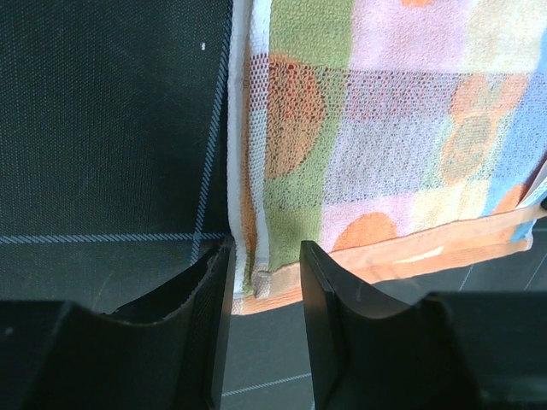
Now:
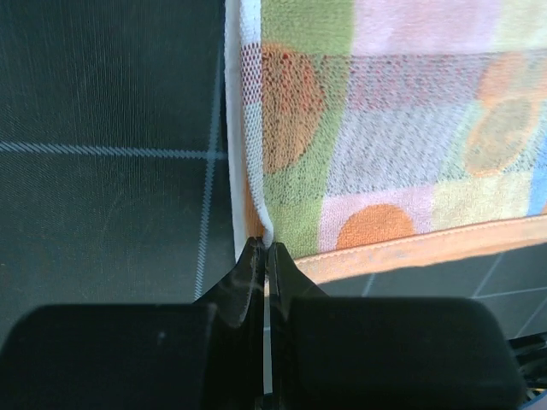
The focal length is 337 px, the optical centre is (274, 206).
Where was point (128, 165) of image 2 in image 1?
[122, 250]
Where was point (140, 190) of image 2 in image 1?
[132, 271]
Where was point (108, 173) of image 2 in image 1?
[102, 259]
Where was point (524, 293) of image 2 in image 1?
hidden
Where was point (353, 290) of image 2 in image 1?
hidden
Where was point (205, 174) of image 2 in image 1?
[192, 254]
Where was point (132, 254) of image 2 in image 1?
hidden
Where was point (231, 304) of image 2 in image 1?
on the gripper
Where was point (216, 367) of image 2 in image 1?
on the gripper
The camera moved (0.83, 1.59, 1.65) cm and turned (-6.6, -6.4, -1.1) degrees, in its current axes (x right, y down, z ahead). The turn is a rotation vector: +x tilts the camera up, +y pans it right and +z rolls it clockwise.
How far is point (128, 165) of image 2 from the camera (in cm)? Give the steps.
In image 1: (122, 250)
Lens distortion: small
Without the rotation = (122, 250) rotated by (6.6, 6.4, 1.1) degrees = (166, 207)
Parallax in y = 207 − 165 = 42 px
Pixels from centre = 207 − 206 = 1 px
Depth = (focal length × move down − pixels from centre × move ahead) / parallax = (337 × 1.59 − 1 × 1.65) / 42 = (535.83 − 1.65) / 42 = 534.18 / 42 = 12.7 cm
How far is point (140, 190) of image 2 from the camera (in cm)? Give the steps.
In image 1: (132, 271)
Lens distortion: small
Without the rotation = (132, 271) rotated by (6.6, 6.4, 1.1) degrees = (175, 227)
Parallax in y = 227 − 190 = 37 px
Pixels from centre = 227 − 206 = 21 px
Depth = (focal length × move down − pixels from centre × move ahead) / parallax = (337 × 1.59 − 21 × 1.65) / 37 = (535.83 − 34.65) / 37 = 501.18 / 37 = 13.5 cm
